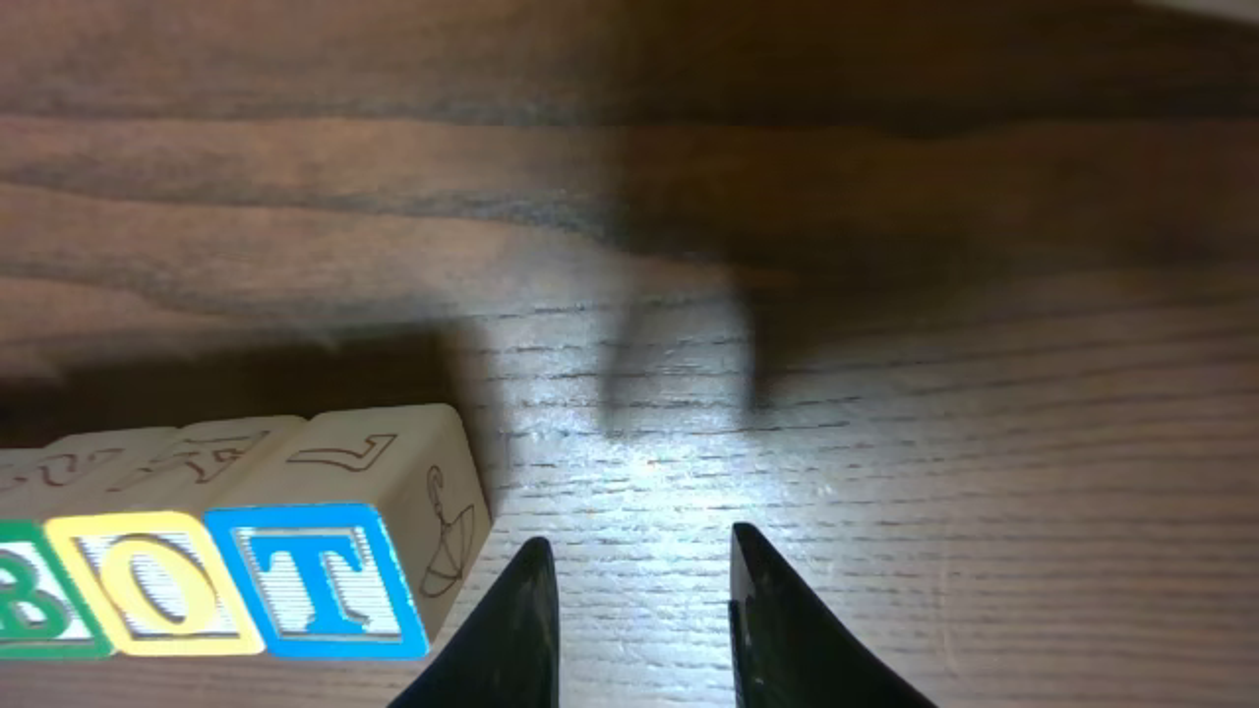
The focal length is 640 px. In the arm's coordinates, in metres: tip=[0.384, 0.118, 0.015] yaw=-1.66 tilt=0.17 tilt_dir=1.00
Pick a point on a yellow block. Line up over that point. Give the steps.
Yellow block: at (142, 559)
Where the gripper would land: (644, 492)
Offset right in the image ≈ -0.077 m
Offset up in the image ≈ -0.001 m
Image right, in the arm's axes = (cos(yaw), sin(yaw)) = (cos(-1.66), sin(-1.66)) = (-0.089, -0.996)
Image up, in the arm's axes = (-sin(yaw), cos(yaw)) = (0.996, -0.089)
Move = offset right × image right + offset up × image up = -0.077 × (-0.089, -0.996) + (-0.001) × (0.996, -0.089) = (0.006, 0.077) m
New position = tip + move = (0.384, 0.118) + (0.006, 0.077) = (0.390, 0.195) m
Length of the move = √(0.006² + 0.077²) = 0.077 m
Lined up already (within 0.02 m)? 0.077 ≥ 0.02, so no
